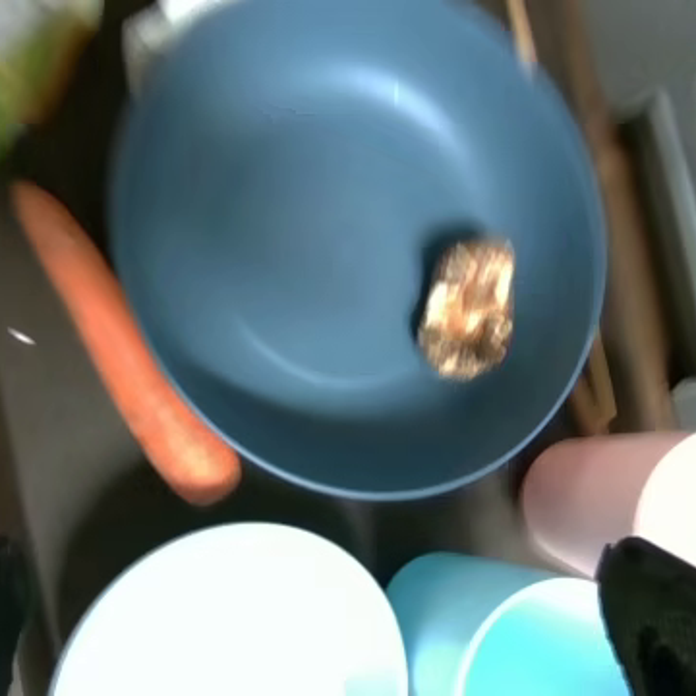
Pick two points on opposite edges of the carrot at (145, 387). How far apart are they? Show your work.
True span ~ 13.9 cm
Edge pixels: (11, 188), (220, 498)
Span in the image = sqrt((220 - 11)**2 + (498 - 188)**2) = 374 px
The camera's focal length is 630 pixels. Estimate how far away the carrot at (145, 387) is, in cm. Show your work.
Depth = focal length * true span / span in the image = 630 * 13.9 / 374 = 23.4 cm
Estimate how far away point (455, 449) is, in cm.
25.2
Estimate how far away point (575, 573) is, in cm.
30.1
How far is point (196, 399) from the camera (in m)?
0.211
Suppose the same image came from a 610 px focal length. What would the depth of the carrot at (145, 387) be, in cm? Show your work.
Depth = focal length * true span / span in the image = 610 * 13.9 / 374 = 22.7 cm
